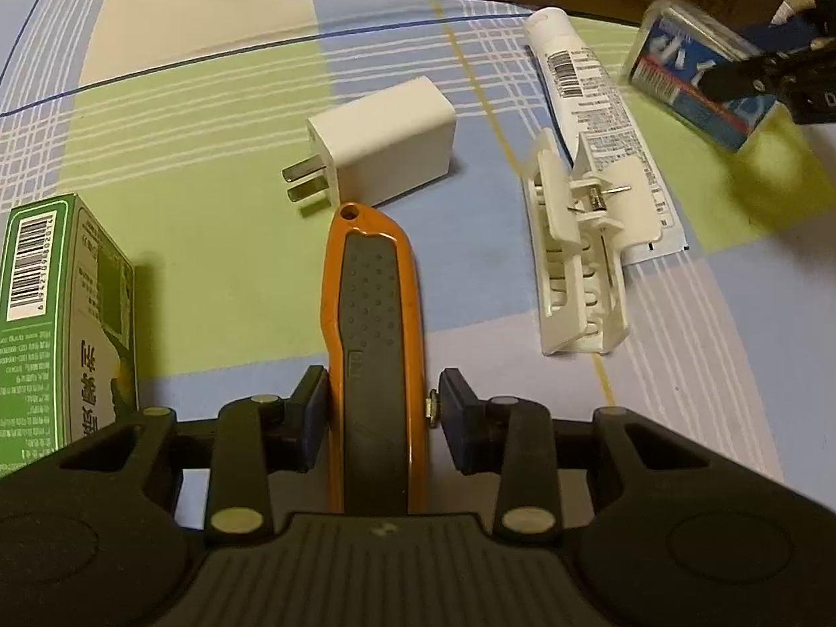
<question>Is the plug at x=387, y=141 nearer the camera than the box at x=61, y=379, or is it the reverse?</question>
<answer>The box is the nearer one.</answer>
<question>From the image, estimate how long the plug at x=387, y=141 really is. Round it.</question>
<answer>Best guess, 0.06 meters.</answer>
